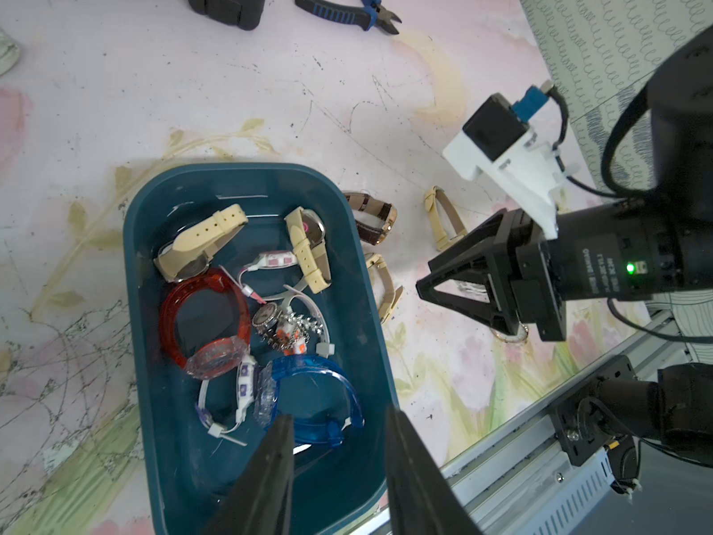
Operator: I'm trying to tell which is farther from the camera, the spot at pixel column 643, row 64 or the spot at pixel column 334, row 106. Answer in a sentence.
Robot: That's the spot at pixel column 643, row 64.
Operator: I'm trying to tell which is farther from the camera, the spot at pixel column 275, row 460 or the spot at pixel column 478, row 47. Answer in a sentence.
Robot: That's the spot at pixel column 478, row 47.
Operator: I'm trying to tell which is farther from the camera, the spot at pixel column 239, row 516 or the spot at pixel column 82, row 264. Answer in a sentence.
Robot: That's the spot at pixel column 82, row 264.
